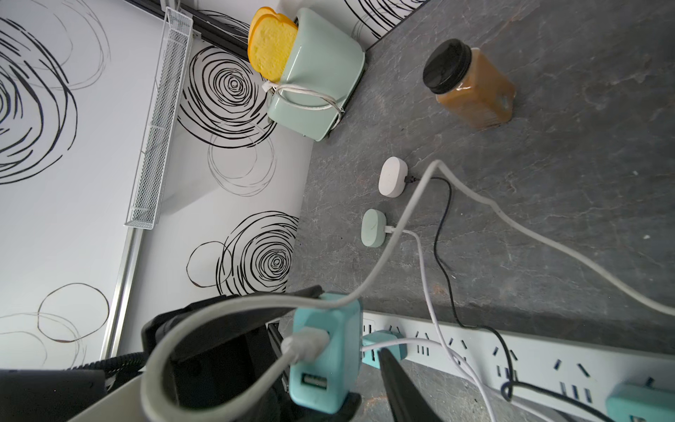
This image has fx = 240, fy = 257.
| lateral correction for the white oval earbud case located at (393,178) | right |
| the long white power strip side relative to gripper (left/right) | right |
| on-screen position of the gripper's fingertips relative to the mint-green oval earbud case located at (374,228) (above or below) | below |
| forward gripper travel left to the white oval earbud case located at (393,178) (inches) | 12.1 |
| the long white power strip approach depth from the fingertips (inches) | 2.2 |
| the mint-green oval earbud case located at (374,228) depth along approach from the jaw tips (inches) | 11.0 |
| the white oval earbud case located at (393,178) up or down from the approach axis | down |
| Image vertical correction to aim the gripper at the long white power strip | down |
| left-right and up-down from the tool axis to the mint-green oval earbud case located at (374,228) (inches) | 2.3 to the right, 4.6 down |
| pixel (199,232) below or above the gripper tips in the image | above |
